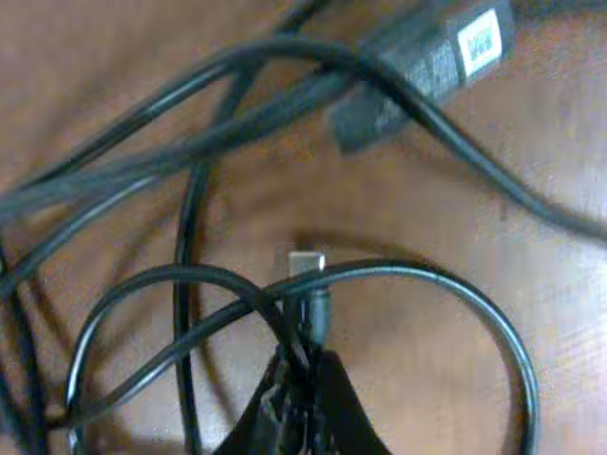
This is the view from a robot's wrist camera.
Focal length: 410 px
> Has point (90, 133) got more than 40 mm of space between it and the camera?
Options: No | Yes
Yes
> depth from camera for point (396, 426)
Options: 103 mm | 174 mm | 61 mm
103 mm
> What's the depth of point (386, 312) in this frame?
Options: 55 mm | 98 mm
98 mm
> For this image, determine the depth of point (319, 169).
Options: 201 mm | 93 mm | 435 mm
93 mm
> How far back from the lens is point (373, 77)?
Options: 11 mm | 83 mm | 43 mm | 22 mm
83 mm
